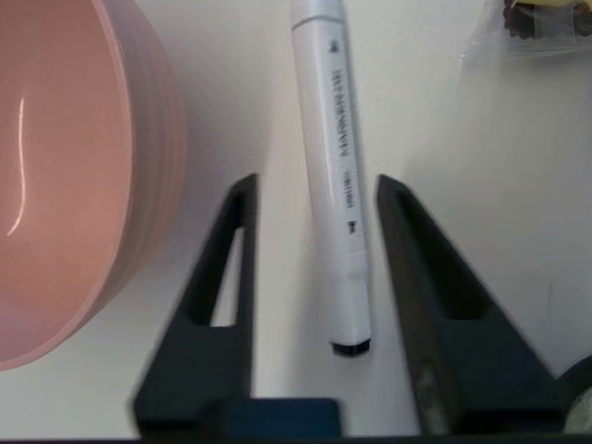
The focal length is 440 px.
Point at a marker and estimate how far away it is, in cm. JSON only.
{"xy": [317, 8], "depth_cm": 16.4}
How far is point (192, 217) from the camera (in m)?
0.197
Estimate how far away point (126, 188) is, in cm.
11.1
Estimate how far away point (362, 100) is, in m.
0.164
